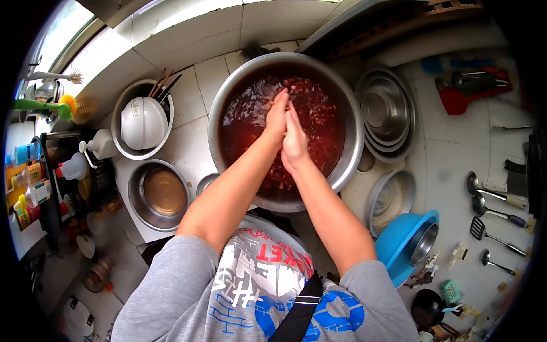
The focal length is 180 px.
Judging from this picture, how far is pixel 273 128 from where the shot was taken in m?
0.361

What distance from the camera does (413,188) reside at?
59.1 centimetres

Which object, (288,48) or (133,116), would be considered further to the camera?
(288,48)

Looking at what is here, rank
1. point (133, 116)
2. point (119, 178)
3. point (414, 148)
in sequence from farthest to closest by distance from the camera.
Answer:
point (414, 148) > point (119, 178) > point (133, 116)

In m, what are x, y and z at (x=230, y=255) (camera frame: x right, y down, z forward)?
(-0.070, 0.133, 0.260)

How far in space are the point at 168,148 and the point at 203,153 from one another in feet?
0.369

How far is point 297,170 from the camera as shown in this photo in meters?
0.363

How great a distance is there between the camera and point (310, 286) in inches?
11.61

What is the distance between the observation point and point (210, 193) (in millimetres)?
296

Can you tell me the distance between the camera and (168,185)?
0.477m

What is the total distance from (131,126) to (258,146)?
340mm

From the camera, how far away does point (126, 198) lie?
18.07 inches

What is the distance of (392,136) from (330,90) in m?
0.288

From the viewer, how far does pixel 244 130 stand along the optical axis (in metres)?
0.430

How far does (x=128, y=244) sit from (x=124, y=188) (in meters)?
0.224

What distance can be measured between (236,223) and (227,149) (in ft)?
0.636

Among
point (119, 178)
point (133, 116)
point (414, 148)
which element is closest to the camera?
point (133, 116)

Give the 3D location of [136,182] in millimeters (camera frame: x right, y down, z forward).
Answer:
(-428, 25, 423)

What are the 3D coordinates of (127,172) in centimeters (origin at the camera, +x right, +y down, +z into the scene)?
(-50.2, -0.7, 44.6)

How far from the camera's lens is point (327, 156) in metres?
0.521

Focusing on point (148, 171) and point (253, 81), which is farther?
point (148, 171)

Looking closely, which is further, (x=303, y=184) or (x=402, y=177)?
(x=402, y=177)

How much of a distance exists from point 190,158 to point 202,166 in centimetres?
4.8
